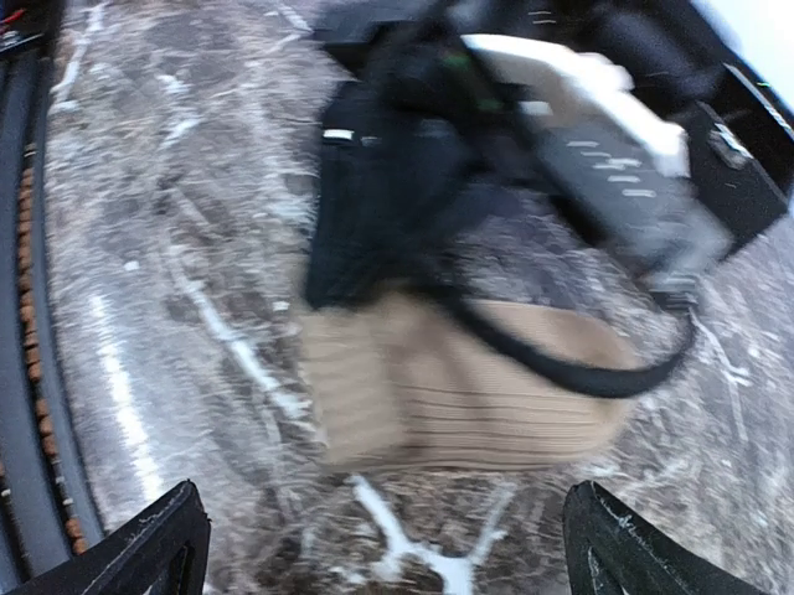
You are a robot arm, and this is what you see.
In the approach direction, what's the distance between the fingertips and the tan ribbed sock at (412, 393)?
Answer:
0.068 meters
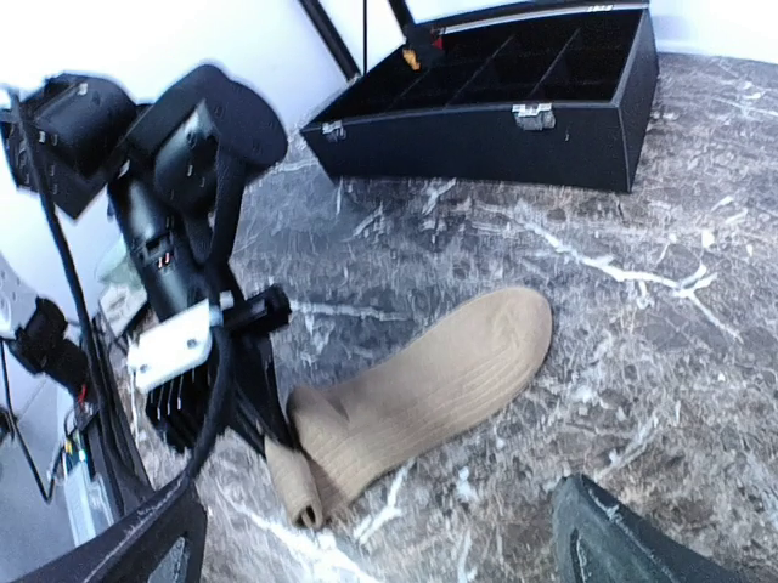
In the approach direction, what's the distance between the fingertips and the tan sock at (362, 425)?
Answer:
0.129 meters
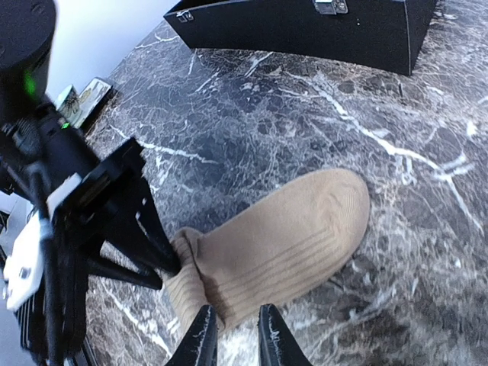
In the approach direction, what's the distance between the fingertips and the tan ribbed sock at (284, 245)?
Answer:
0.073 meters
